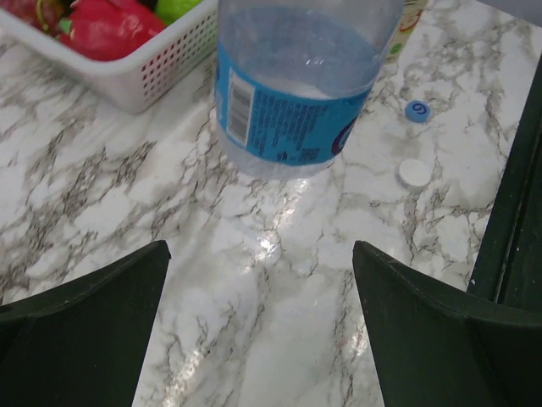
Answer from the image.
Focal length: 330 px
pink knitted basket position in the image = No pink knitted basket visible
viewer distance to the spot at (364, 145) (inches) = 16
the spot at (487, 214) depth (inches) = 15
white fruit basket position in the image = (144, 80)
